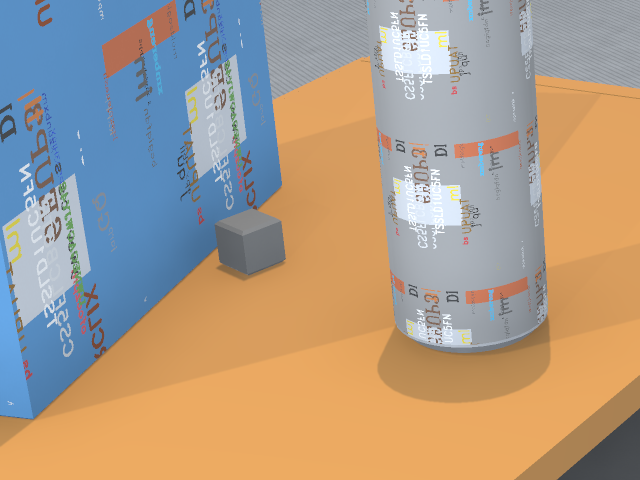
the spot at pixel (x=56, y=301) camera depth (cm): 59.3
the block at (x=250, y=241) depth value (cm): 67.1
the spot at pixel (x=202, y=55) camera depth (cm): 68.2
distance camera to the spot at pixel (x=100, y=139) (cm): 61.4
